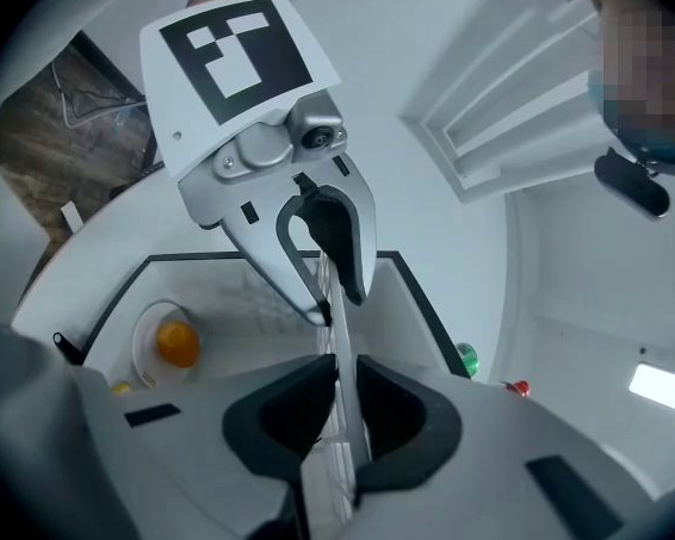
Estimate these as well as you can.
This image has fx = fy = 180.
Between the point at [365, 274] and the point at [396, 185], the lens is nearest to the point at [365, 274].
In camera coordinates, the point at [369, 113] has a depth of 0.803 m.
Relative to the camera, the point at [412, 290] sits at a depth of 0.228 m.
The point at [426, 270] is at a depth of 0.915 m.
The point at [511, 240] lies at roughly 1.127 m from the camera.
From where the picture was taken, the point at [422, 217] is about 0.888 m away.
